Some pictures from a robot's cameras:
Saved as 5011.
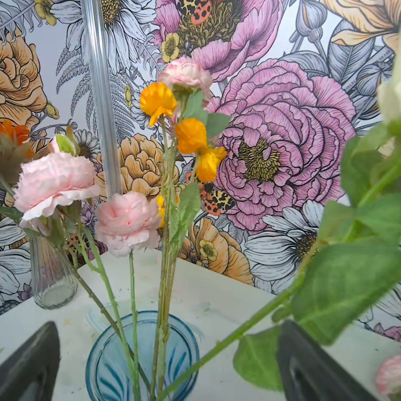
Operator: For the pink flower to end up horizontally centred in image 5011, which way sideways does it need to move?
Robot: right
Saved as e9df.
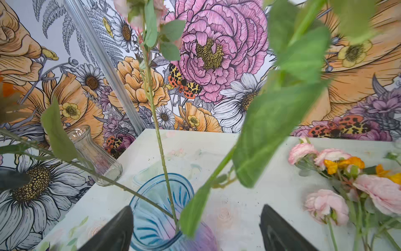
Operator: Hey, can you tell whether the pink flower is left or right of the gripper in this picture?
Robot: right
